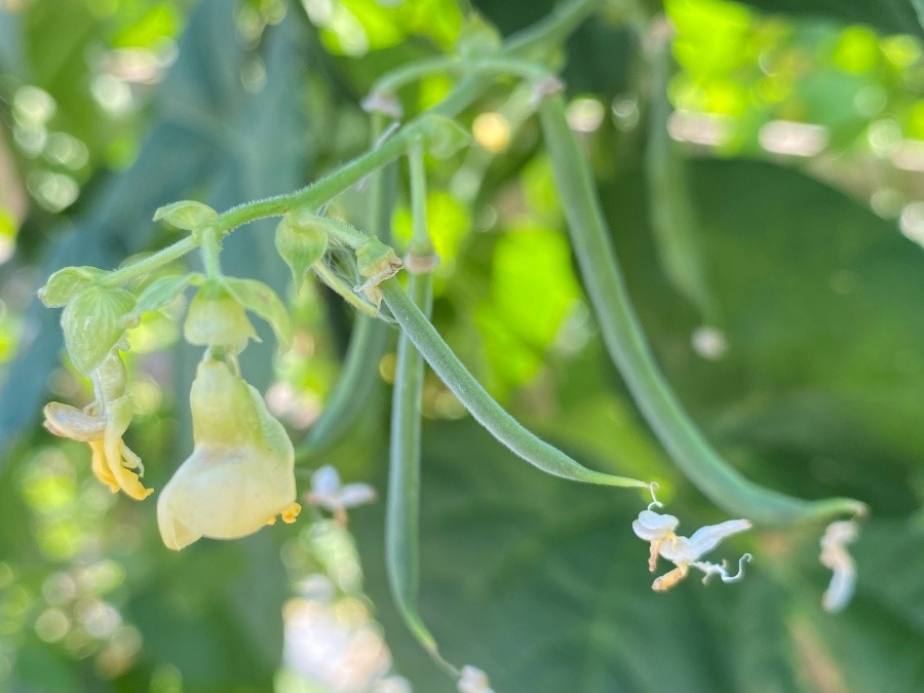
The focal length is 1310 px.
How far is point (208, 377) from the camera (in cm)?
13.6
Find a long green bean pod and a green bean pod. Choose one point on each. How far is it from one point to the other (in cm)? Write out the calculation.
Long green bean pod: at (410, 438), depth ≈ 17.0 cm
Green bean pod: at (641, 355), depth ≈ 18.6 cm
Gap across the image ≈ 3.4 cm
Depth gap = 18.6 − 17.0 = 1.6 cm
Straight-line distance = √(gap across the image² + depth gap²) = √(3.4² + 1.6²) = 3.8 cm
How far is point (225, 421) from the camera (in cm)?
13.7
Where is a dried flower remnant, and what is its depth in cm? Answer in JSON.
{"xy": [104, 428], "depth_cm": 14.1}
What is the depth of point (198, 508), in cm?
13.6
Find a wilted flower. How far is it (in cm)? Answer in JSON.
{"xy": [229, 465], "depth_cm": 13.6}
